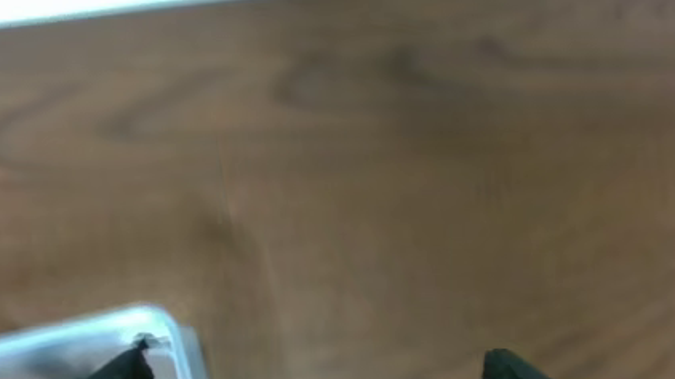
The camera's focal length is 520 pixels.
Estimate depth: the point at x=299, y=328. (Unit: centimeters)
about 37.0 cm
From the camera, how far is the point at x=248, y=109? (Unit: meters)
about 0.412 m
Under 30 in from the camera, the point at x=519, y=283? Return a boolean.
true
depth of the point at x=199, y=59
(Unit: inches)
about 16.6 in
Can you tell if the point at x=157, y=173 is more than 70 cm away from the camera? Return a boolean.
false
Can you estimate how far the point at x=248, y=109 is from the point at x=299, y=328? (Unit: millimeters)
about 174 mm
